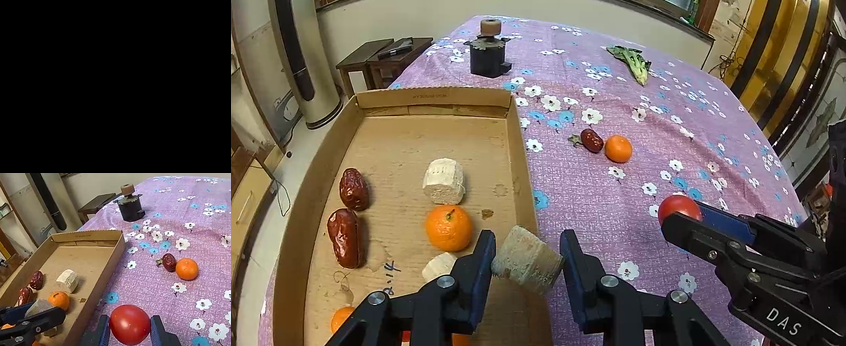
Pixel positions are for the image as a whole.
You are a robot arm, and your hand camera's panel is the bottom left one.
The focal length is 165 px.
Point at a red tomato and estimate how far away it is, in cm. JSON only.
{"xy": [130, 324], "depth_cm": 10.9}
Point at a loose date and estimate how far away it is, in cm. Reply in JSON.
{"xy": [169, 262], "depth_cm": 24.5}
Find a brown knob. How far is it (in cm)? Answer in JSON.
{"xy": [128, 189], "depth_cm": 36.2}
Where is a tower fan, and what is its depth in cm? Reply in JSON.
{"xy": [39, 176], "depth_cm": 133.7}
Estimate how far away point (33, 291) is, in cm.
30.1
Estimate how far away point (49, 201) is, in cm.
157.7
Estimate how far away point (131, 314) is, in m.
0.113
